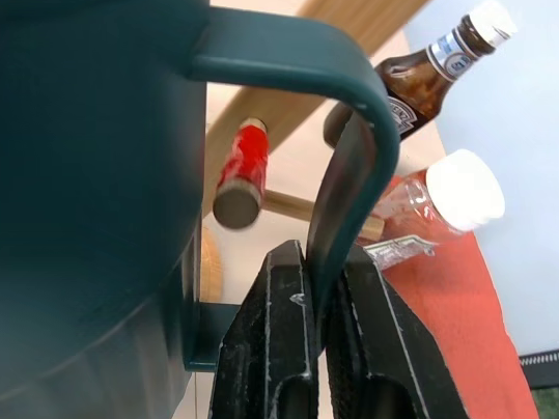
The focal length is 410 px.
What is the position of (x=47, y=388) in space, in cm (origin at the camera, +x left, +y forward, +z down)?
(3.9, 6.8, 3.0)

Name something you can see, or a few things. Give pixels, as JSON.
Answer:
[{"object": "red-tipped peg", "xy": [238, 175]}]

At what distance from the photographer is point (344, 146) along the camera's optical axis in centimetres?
7.3

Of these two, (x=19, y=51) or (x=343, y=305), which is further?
(x=343, y=305)

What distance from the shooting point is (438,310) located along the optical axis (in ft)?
1.06

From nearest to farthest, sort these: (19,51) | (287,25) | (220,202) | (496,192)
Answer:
(19,51) → (287,25) → (220,202) → (496,192)

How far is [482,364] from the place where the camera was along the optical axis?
31.6 cm

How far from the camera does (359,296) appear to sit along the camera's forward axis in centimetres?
7.0

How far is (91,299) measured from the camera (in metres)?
0.06

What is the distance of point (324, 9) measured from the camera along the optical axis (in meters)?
0.10

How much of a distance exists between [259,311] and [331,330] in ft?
0.05

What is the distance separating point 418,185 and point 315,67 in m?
0.23

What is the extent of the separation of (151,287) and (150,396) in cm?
4.1

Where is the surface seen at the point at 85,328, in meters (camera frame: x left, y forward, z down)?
(0.031, 0.065, 0.019)

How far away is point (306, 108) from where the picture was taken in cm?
12.5

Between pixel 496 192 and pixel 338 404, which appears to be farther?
pixel 496 192

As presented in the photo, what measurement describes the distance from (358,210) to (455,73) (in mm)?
280

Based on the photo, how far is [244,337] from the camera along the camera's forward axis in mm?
65
